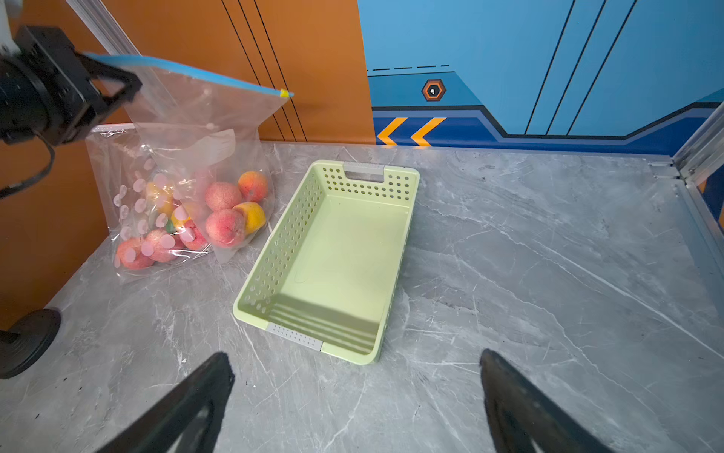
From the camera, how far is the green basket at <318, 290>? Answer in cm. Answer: It's 43.2 cm away.
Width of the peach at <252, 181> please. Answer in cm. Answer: Looks like 6.1 cm.
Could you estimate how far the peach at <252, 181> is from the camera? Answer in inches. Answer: Estimated at 20.4 in.
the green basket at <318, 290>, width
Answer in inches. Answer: 8.6 in
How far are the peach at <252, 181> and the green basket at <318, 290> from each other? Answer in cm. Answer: I'd say 25.0 cm.
